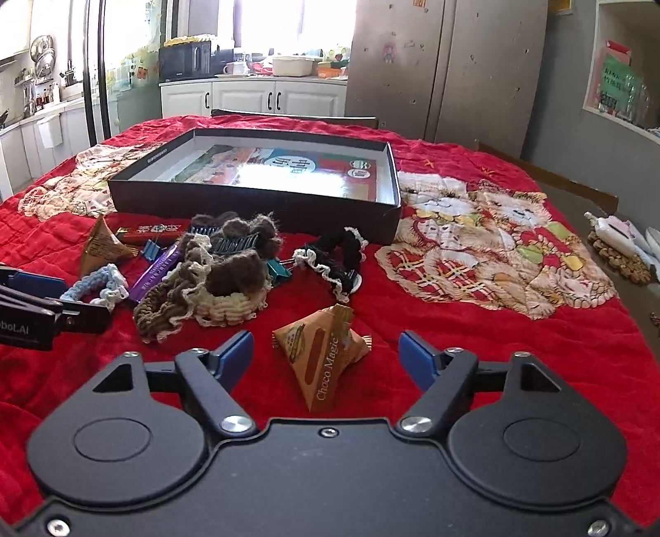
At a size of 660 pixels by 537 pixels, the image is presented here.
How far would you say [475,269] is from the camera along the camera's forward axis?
0.262 metres

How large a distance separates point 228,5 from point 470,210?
2.439 m

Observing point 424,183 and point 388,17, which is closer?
point 424,183

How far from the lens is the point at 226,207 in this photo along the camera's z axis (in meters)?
0.280

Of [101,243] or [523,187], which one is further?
[523,187]

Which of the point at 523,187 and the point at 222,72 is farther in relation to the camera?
the point at 222,72

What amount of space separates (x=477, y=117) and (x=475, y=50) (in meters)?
0.337

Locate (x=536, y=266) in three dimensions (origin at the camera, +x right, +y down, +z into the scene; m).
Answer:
(0.222, 0.007, 0.274)

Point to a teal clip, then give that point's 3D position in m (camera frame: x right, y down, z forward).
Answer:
(278,266), at (-0.039, 0.005, 0.236)

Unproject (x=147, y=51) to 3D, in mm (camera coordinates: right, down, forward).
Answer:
(-1318, -1523, 1560)

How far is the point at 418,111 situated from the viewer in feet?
4.167

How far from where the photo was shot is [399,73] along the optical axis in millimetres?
1186

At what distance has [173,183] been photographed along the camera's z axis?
0.887 feet

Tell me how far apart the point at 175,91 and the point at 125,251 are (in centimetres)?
208.8

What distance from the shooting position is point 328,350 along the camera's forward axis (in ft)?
0.478

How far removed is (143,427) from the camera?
0.047 meters

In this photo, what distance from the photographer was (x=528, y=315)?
21.7cm

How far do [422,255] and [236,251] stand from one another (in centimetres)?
16.7
